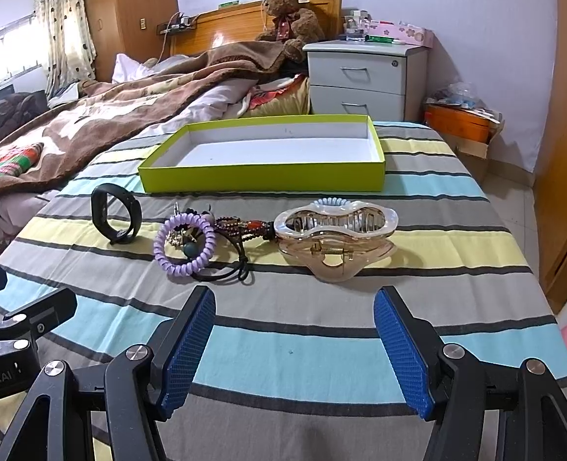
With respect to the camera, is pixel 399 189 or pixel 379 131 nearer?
pixel 399 189

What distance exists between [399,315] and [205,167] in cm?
26.3

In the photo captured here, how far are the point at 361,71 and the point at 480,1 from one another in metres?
0.75

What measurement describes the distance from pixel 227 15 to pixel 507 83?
1.69 m

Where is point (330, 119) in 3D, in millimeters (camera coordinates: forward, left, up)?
(405, -66, 157)

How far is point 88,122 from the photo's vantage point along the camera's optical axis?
0.83m

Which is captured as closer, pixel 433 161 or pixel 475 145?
pixel 433 161

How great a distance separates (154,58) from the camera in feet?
6.25

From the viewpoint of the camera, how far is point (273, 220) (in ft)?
0.84

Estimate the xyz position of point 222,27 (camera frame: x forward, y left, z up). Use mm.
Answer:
(1647, 416, 1336)

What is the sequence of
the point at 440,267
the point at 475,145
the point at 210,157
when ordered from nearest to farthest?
1. the point at 440,267
2. the point at 210,157
3. the point at 475,145

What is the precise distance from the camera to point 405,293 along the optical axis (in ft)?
0.65

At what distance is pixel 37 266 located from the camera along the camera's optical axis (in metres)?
0.25

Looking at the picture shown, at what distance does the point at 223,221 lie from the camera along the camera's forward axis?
258mm

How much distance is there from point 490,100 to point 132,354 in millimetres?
1549

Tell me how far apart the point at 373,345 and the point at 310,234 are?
3.41 inches

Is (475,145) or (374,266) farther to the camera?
(475,145)

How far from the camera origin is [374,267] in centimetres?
22.0

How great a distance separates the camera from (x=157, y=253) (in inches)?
9.06

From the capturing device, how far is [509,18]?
2.592 ft

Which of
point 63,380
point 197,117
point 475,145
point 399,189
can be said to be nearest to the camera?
point 63,380

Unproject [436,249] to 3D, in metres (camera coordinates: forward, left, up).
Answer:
(0.225, -0.125, -0.017)

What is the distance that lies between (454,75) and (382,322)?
57.66 inches
